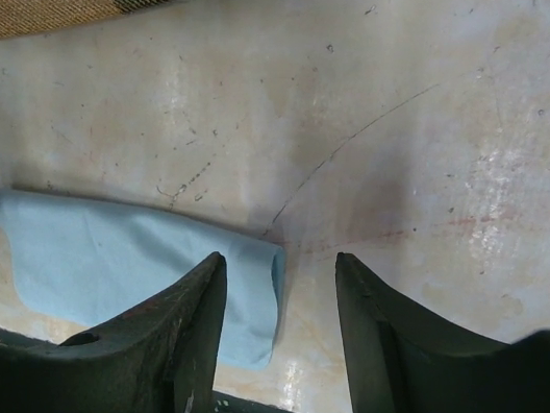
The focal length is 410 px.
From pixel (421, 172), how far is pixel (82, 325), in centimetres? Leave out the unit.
18

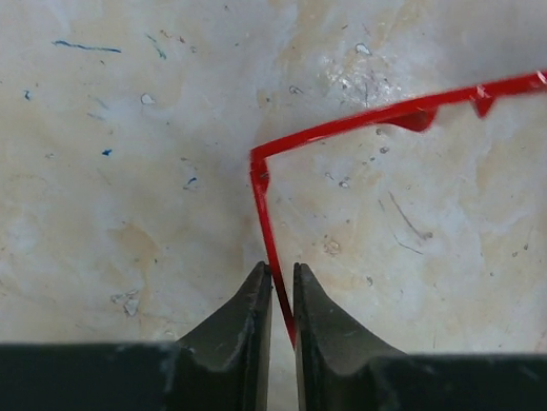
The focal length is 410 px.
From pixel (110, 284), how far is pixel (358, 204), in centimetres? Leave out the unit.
11

